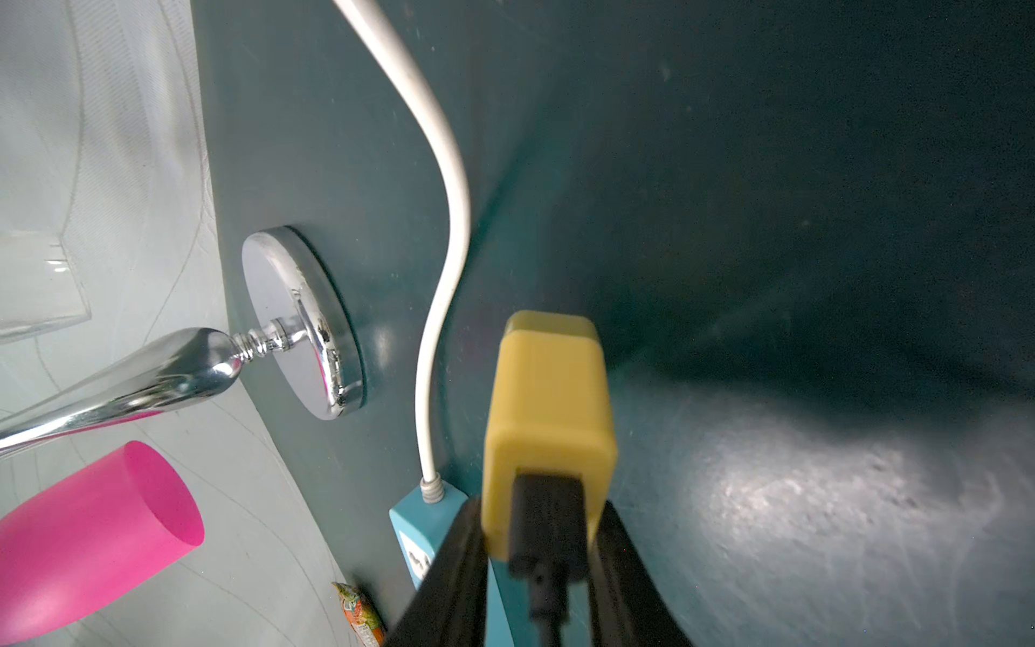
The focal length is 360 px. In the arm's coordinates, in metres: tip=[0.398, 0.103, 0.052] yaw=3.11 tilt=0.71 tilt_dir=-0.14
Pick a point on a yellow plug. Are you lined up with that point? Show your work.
Yellow plug: pixel (545, 403)
Spot straight below the gripper: (612, 433)
Offset right in the picture ≈ 0.006 m (as if seen from straight overhead; perspective puts the point's pixel left of the landing spot)
Offset up in the picture ≈ 0.039 m
Picture right, in the arm's axes = (cos(yaw), sin(yaw)) = (cos(3.11), sin(3.11)) = (-1.000, 0.032)
Picture up, in the arm's axes = (-sin(yaw), cos(yaw)) = (-0.032, -1.000)
Move = offset right × picture right + offset up × picture up = 0.006 × (-1.000, 0.032) + 0.039 × (-0.032, -1.000) = (-0.007, -0.039) m
Target = tip + move = (0.398, 0.103) + (-0.007, -0.039) = (0.391, 0.064) m
Length of the move = √((-0.007)² + (-0.039)²) = 0.040 m
Lined up (within 0.02 m)? 0.040 ≥ 0.02, so no
